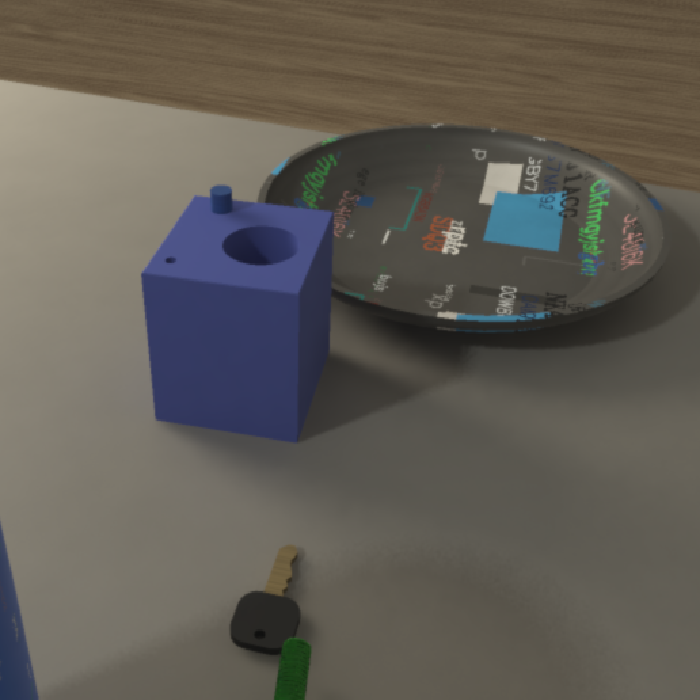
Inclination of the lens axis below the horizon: 36 degrees
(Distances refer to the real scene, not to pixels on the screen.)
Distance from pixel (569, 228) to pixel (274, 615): 32.5 cm
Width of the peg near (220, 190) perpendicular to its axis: 1.0 cm
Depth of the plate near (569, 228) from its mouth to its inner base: 2.4 cm
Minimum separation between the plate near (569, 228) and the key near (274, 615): 13.6 cm
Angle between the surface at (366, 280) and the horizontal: 0 degrees
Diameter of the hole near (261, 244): 3.3 cm
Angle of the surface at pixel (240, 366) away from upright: 0 degrees
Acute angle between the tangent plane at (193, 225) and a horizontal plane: 0 degrees
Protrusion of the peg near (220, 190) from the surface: 1.0 cm
